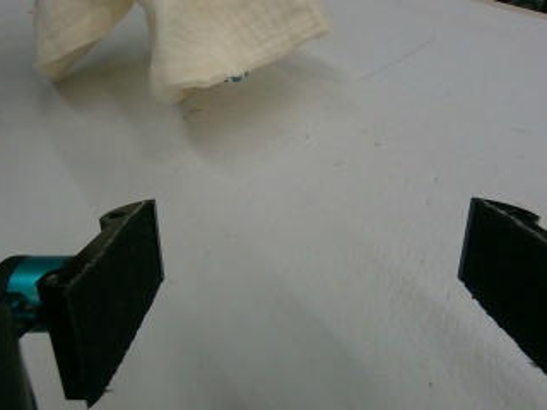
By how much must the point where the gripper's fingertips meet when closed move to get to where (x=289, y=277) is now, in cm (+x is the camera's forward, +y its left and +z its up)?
(5.5, 0.1, -2.4)

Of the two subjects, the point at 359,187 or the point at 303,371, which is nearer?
the point at 303,371

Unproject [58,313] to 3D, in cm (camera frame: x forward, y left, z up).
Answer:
(6.4, 3.7, -1.9)

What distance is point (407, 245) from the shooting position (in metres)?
0.179

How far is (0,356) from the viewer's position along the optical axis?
0.052 m

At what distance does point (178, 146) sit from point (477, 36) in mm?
292

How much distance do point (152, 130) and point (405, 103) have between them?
0.579ft

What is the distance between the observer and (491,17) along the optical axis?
0.367m

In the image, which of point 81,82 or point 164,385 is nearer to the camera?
point 164,385

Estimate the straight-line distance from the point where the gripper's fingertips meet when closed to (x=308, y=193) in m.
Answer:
0.092

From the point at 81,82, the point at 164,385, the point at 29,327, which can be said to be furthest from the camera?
the point at 81,82

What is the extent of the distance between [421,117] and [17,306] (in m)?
0.250

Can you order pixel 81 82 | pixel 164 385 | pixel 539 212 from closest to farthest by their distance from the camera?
pixel 164 385, pixel 539 212, pixel 81 82

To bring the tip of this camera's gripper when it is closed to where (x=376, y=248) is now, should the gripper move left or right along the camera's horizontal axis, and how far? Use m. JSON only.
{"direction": "right", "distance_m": 0.041}

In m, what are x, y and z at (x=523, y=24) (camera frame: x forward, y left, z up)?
(0.356, -0.241, 0.173)

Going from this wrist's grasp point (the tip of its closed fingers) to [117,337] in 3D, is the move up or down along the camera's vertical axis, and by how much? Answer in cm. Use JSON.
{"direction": "down", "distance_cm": 2.0}

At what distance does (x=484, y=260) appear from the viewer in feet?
0.291

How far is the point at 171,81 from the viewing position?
0.222 metres

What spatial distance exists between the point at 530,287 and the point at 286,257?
0.110m

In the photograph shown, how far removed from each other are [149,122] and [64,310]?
206 millimetres

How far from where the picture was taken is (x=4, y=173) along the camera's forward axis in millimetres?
218

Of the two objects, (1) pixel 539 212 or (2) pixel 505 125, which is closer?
(1) pixel 539 212

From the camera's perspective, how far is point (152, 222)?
0.101 meters

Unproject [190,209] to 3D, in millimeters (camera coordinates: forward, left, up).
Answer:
(195, 44, -2)

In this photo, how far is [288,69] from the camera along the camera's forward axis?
0.978 ft

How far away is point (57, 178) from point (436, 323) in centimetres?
21.2

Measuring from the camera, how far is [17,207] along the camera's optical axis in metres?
0.198
